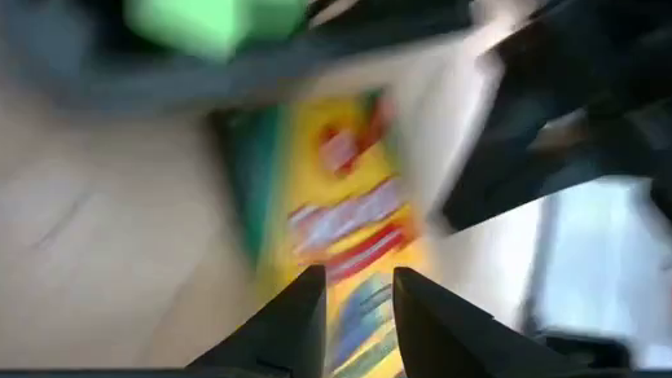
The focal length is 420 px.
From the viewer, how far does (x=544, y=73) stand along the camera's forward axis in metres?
0.148

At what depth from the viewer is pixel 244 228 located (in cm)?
11.3

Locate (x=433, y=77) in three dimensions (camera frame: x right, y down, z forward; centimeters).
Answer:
(4.5, -5.2, 20.0)

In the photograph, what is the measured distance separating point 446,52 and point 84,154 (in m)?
0.175

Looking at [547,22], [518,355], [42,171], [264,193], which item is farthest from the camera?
[547,22]

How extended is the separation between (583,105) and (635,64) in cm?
1.9

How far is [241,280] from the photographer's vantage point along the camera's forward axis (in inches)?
4.48

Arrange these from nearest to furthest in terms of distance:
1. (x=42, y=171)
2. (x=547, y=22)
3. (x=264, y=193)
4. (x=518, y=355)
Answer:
(x=518, y=355), (x=42, y=171), (x=264, y=193), (x=547, y=22)

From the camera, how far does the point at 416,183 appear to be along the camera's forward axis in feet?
0.591

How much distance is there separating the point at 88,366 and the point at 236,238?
46 mm

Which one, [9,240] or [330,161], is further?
[330,161]

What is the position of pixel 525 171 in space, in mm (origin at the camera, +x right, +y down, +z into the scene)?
(69, -6, 157)

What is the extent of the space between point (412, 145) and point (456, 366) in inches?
4.89

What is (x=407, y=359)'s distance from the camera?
92 mm

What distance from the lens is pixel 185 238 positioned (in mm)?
104

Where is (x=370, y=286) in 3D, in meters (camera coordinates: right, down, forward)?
(0.012, 0.033, 0.141)

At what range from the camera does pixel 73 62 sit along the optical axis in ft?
0.295

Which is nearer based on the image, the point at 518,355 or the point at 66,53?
the point at 518,355

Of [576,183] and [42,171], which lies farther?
[576,183]

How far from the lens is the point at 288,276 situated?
4.60 inches

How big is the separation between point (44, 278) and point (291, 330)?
0.053 meters

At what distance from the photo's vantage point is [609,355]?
0.202 m

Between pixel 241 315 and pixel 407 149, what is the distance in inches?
3.95
